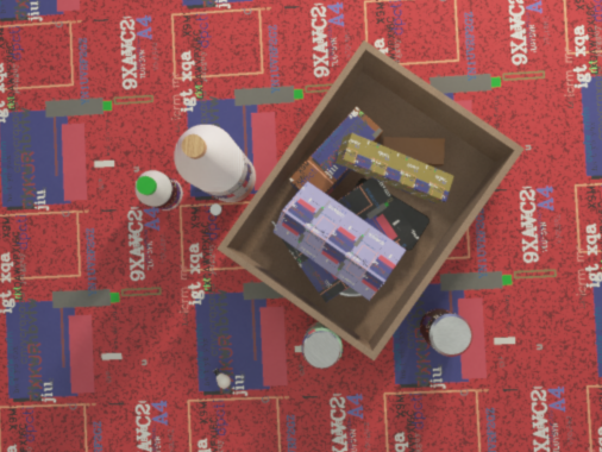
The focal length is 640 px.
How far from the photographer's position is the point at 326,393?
1.109 m

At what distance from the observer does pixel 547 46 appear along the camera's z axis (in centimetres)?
112.5

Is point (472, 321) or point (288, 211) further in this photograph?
point (472, 321)

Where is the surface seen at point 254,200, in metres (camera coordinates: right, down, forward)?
(-0.074, -0.040, 1.013)

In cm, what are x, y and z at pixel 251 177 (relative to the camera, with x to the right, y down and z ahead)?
(-8.3, -8.1, 108.3)

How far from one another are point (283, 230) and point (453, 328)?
0.302m

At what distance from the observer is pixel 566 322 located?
1096 millimetres

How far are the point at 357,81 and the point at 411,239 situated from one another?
11.70 inches

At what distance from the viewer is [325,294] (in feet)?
3.446

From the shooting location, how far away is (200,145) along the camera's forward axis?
0.828m

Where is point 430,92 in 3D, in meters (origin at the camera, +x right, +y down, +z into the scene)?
(0.200, -0.208, 1.009)

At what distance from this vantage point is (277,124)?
114.0 centimetres

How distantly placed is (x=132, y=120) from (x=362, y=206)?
442mm

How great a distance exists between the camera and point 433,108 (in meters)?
1.068

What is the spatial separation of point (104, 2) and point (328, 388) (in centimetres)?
79.4

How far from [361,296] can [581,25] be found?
601 mm

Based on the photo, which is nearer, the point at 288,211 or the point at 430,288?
the point at 288,211

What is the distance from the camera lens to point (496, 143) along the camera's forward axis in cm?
102.2

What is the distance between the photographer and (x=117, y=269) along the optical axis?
1.139 meters

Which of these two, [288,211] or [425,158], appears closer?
[288,211]

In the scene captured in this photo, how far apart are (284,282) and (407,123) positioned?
349mm
